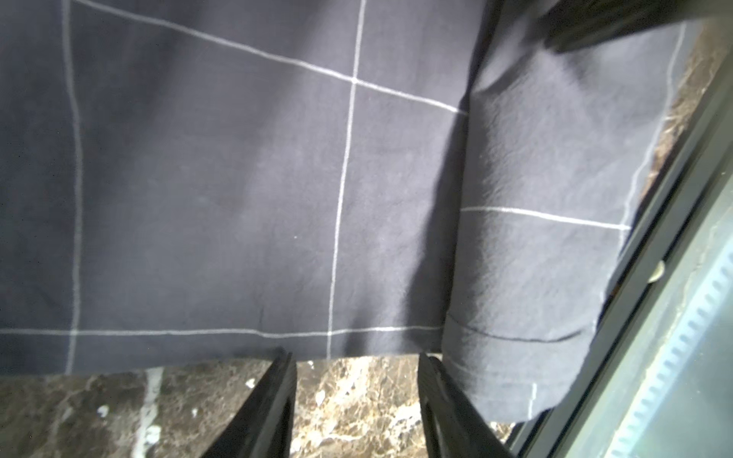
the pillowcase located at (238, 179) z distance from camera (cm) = 8.9
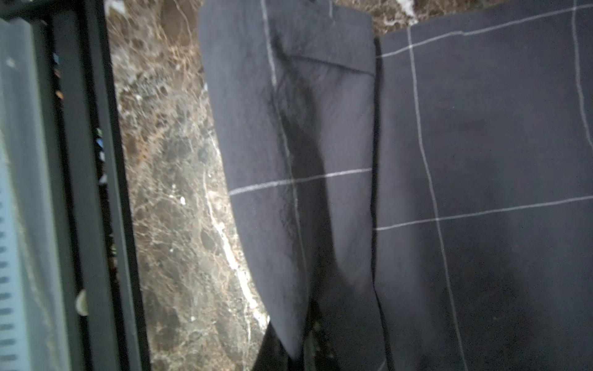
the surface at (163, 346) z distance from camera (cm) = 14.7
